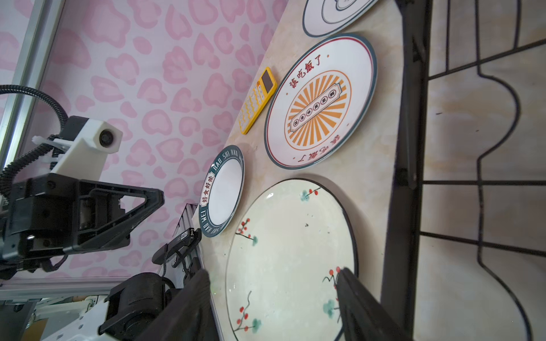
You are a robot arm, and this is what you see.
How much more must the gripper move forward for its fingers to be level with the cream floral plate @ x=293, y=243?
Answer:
Around 0.128 m.
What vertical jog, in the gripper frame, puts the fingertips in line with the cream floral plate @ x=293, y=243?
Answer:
Down: 0.110 m.
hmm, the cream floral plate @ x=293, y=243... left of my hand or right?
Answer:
Right.
